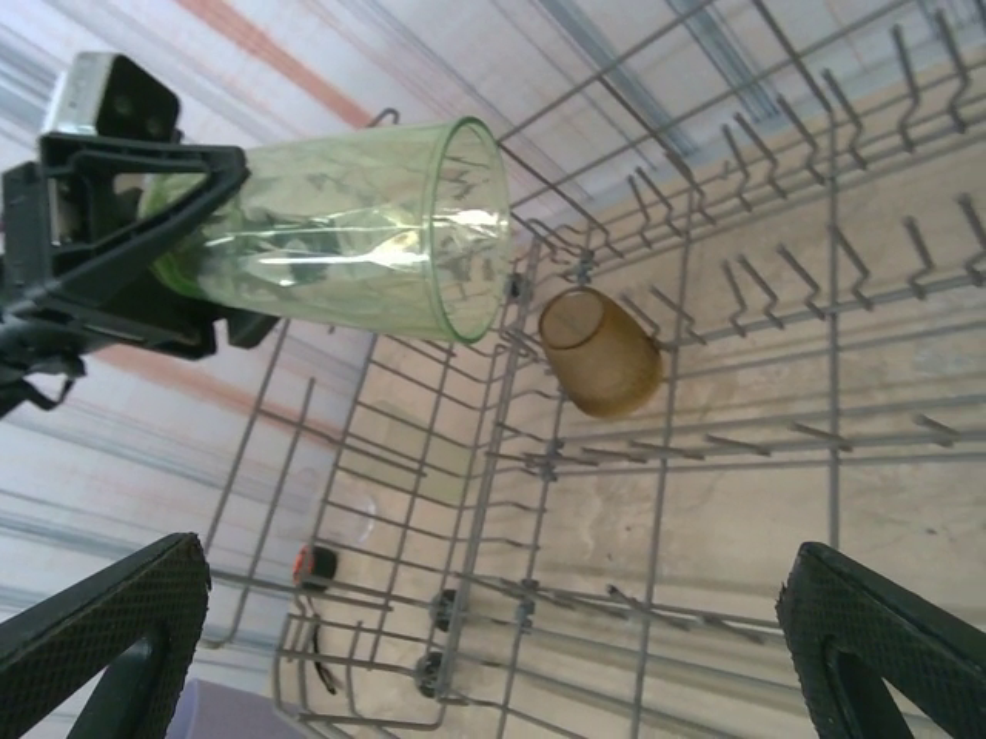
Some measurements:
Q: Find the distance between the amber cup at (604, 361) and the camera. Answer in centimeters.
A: I'd estimate 39.3 centimeters.
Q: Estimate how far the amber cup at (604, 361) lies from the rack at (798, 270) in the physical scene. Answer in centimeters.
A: Around 15.7 centimeters.
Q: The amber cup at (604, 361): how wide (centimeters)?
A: I'd say 6.5 centimeters.
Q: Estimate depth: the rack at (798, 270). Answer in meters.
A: I'd say 0.421 meters.
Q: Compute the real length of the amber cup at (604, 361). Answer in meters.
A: I make the amber cup at (604, 361) about 0.096 meters.
